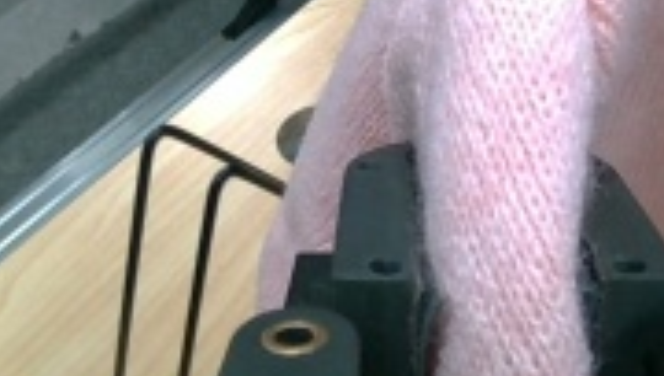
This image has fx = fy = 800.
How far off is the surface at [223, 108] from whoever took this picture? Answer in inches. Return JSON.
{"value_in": 18.7}
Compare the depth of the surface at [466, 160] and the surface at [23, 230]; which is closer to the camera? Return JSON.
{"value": "surface at [466, 160]"}
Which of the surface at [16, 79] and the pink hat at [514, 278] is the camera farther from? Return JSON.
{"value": "surface at [16, 79]"}
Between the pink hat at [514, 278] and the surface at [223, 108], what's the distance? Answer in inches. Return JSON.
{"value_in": 16.1}
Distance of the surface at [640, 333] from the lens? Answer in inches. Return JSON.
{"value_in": 3.1}
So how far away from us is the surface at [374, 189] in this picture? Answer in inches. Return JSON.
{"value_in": 3.8}
